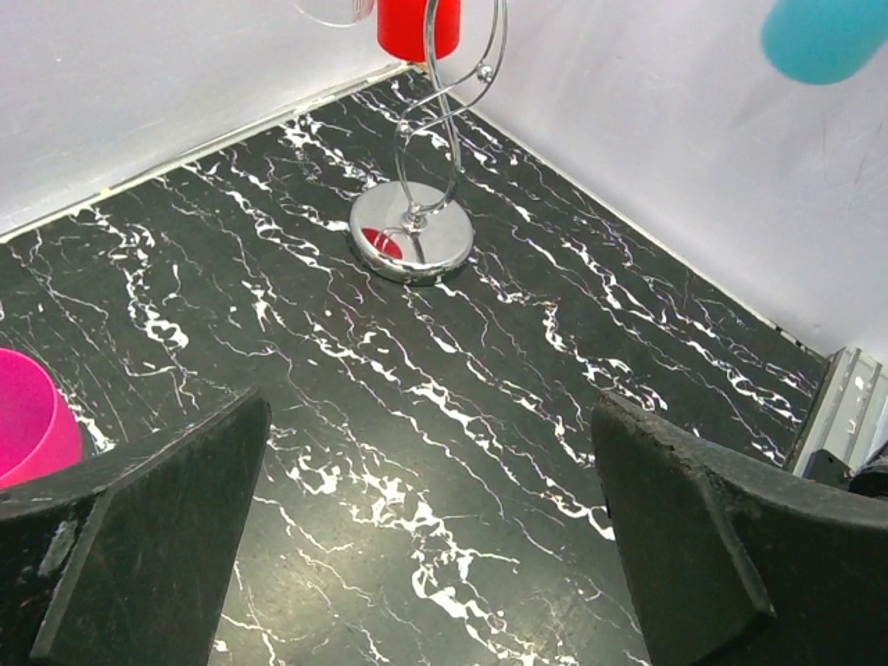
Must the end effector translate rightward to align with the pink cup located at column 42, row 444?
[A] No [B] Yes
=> [A]
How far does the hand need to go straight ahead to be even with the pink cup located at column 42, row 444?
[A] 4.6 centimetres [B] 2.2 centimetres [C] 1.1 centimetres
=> [A]
